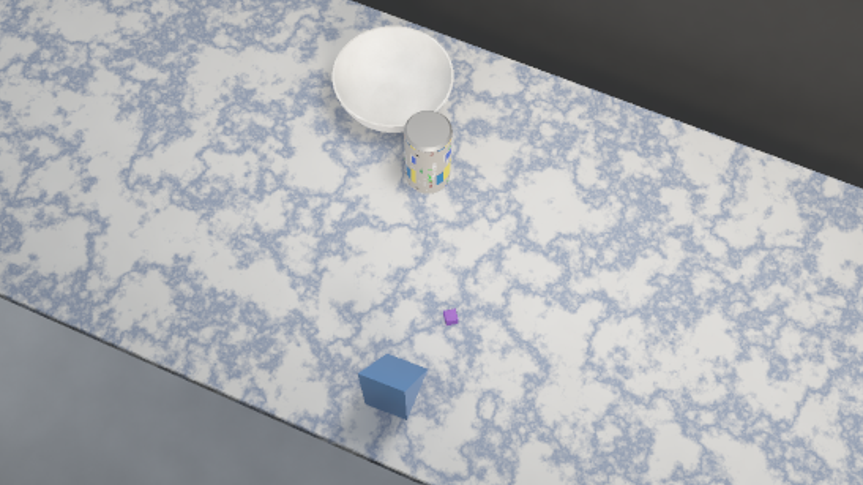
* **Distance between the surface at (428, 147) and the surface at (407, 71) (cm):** 23.7cm
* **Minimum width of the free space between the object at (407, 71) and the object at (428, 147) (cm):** 1.7cm
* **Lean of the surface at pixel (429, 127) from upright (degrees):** 90°
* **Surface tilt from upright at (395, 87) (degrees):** 88°
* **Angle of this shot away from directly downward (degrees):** 26°
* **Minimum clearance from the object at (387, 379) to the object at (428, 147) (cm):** 25.1cm
